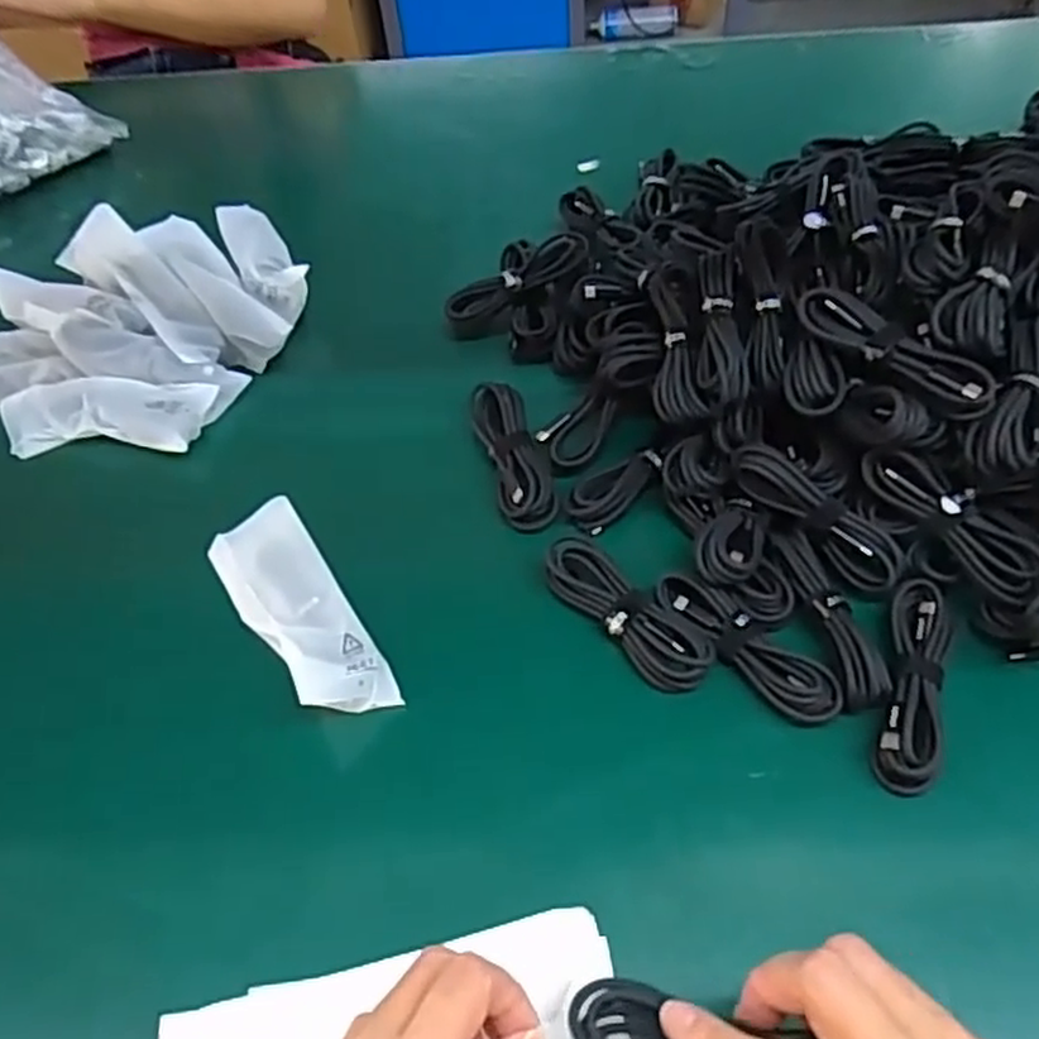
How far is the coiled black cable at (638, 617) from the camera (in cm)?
48.5
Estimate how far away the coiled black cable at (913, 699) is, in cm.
44.7
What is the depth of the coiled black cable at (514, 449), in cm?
56.4
